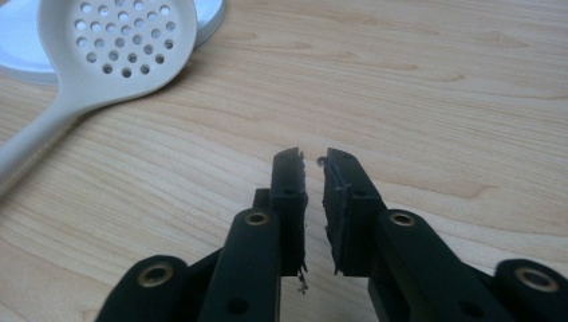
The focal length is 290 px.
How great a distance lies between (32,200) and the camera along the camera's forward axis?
0.154 metres

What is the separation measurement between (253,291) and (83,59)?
220 mm

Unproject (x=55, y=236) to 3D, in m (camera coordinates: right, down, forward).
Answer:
(-0.111, 0.037, 0.141)

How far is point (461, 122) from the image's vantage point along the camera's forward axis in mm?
183

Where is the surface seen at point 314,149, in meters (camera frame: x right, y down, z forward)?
(0.018, -0.007, 0.172)

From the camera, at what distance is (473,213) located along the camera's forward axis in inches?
5.66

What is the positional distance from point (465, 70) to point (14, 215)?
0.300 metres

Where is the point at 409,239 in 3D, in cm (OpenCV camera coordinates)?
(2.8, 1.7, 6.4)

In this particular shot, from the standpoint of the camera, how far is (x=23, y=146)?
0.552ft

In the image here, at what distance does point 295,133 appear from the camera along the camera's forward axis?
18.0 cm

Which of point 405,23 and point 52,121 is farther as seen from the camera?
point 405,23

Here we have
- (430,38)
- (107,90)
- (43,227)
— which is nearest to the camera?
(43,227)

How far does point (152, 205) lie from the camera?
0.493 ft

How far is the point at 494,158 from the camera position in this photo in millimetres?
165

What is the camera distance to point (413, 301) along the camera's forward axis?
0.053 m

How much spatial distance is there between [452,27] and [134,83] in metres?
0.267

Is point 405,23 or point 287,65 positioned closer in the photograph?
point 287,65

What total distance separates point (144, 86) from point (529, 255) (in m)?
0.240

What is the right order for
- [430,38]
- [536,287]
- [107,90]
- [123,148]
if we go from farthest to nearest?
[430,38], [107,90], [123,148], [536,287]

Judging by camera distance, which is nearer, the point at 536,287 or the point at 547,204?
the point at 536,287

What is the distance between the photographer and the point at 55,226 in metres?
0.144

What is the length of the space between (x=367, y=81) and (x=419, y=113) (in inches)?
1.74

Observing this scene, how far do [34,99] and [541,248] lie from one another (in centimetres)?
31.5
